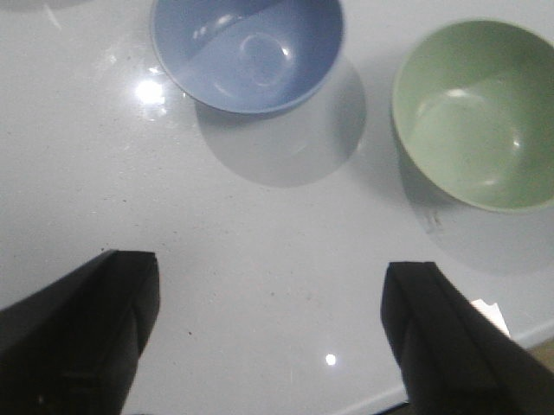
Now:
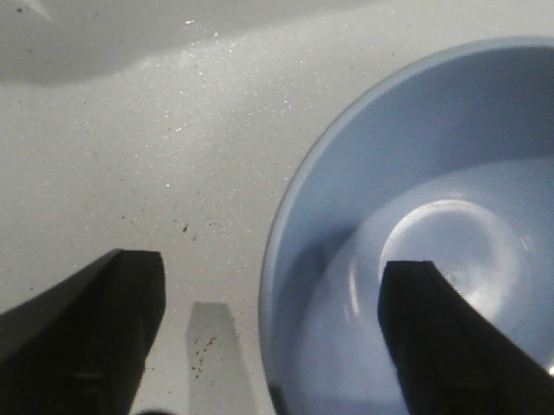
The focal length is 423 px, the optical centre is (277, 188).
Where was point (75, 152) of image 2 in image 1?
[72, 38]
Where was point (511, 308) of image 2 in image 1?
[278, 80]
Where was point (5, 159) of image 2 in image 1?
[38, 44]
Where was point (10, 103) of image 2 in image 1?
[40, 21]
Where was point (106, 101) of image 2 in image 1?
[85, 15]
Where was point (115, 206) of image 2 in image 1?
[92, 58]
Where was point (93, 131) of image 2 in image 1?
[79, 28]
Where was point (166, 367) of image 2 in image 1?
[122, 123]
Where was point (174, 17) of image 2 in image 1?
out of view
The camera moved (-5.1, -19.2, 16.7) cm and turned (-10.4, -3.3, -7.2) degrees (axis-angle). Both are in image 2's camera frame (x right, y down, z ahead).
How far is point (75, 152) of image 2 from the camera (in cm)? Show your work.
Match in image 1: (72, 38)
Lens distortion: small
With the camera's turn undone = (72, 38) rotated by (10.4, 3.3, 7.2) degrees = (111, -76)
Parallax in y = -76 - 152 = -228 px
Pixels from centre = -76 - 188 = -264 px
Depth = (focal length · move down - pixels from centre · move ahead) / parallax = (423 · (-19.2) - (-264) · 16.7) / (-228) = (-8121.6 - (-4408.8)) / (-228) = -3712.8 / (-228) = 16.3 cm
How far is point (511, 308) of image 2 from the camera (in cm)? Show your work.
Match in image 1: (278, 80)
Lens distortion: small
With the camera's turn undone = (278, 80) rotated by (10.4, 3.3, 7.2) degrees = (323, -4)
Parallax in y = -4 - 308 = -312 px
Pixels from centre = -4 - 188 = -192 px
Depth = (focal length · move down - pixels from centre · move ahead) / parallax = (423 · (-19.2) - (-192) · 16.7) / (-312) = (-8121.6 - (-3206.4)) / (-312) = -4915.2 / (-312) = 15.8 cm
